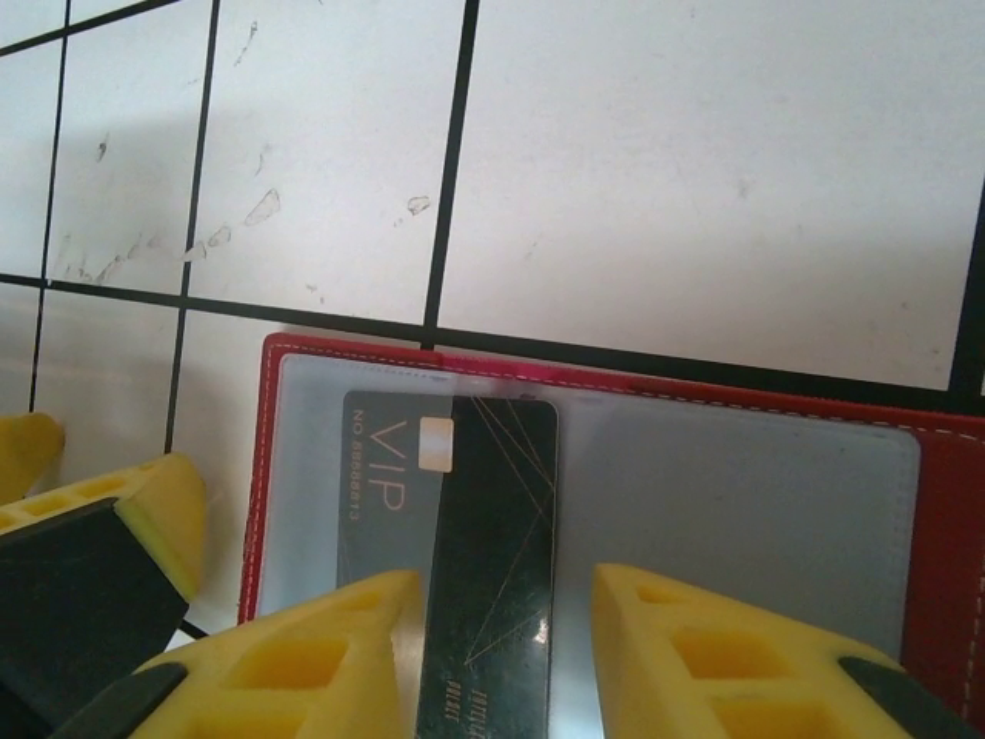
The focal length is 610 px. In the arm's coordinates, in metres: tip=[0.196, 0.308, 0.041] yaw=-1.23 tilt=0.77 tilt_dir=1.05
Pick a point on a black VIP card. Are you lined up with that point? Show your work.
Black VIP card: at (450, 478)
Where the gripper would land if lowered straight down: (576, 567)
Error right in the picture ≈ -0.027 m
Error up in the picture ≈ 0.016 m
Picture right, in the arm's axes = (cos(yaw), sin(yaw)) = (cos(-1.23), sin(-1.23)) = (0.334, -0.942)
Picture up, in the arm's axes = (-sin(yaw), cos(yaw)) = (0.942, 0.334)
Move = error right * picture right + error up * picture up = -0.027 * (0.334, -0.942) + 0.016 * (0.942, 0.334) = (0.006, 0.031) m
New position = tip + move = (0.196, 0.308) + (0.006, 0.031) = (0.202, 0.339) m
Length of the move = sqrt(0.006^2 + 0.031^2) = 0.032 m
Lined up (within 0.02 m)? 0.032 >= 0.02, so no
